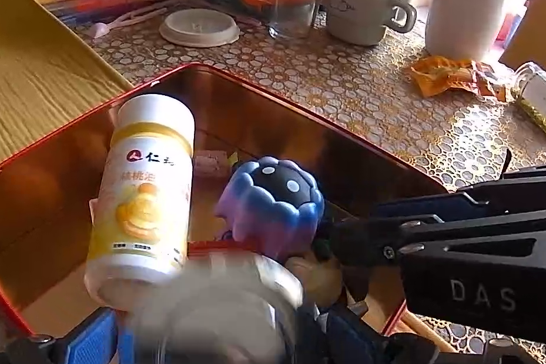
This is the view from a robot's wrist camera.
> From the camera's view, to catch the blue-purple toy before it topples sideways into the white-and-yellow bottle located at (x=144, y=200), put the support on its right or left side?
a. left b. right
a
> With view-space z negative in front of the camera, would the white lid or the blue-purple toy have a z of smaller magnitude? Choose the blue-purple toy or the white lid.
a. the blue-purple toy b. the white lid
a
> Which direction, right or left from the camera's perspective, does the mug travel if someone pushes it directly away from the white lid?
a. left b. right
b
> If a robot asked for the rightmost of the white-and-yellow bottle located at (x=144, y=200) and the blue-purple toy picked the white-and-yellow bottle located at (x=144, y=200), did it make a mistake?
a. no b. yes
b
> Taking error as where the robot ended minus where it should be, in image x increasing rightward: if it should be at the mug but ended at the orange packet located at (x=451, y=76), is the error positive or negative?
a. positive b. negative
a
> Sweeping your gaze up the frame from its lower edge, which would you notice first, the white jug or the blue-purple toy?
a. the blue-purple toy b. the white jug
a
